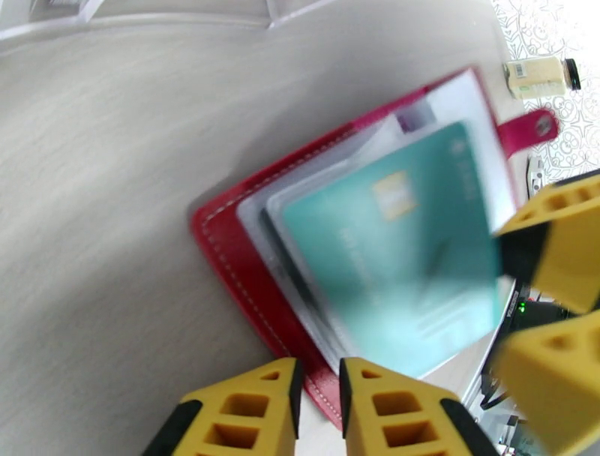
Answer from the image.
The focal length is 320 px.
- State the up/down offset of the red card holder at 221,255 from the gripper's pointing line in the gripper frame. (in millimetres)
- Go 42 millimetres up.
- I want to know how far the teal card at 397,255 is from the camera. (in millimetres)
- I'd say 82 millimetres.
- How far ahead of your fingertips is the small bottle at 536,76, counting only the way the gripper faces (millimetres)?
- 261 millimetres or so.
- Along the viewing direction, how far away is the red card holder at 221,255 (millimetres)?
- That's 78 millimetres.
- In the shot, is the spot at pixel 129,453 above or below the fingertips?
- The spot at pixel 129,453 appears below the fingertips in the shot.
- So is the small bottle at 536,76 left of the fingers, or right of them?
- Right, no doubt.
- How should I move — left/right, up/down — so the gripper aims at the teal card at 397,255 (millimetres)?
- Move the gripper 21 millimetres to the right and 40 millimetres up.
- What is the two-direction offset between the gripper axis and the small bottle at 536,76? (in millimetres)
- To line the gripper up with the small bottle at 536,76 in its own frame, it should move 275 millimetres to the right and 121 millimetres up.
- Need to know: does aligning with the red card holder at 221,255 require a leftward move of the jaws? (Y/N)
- Y
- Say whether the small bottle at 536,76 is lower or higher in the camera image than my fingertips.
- The small bottle at 536,76 is higher in the camera image.
